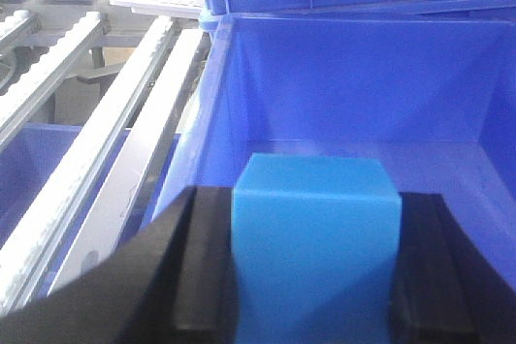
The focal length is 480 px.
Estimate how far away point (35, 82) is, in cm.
76.1
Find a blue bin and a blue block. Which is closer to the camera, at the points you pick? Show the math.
Blue bin: at (472, 110), depth ~ 60.4 cm
Blue block: at (317, 219), depth ~ 9.6 cm
Depths: 9.6 < 60.4
Closer: blue block
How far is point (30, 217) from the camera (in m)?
0.507
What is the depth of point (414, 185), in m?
0.552
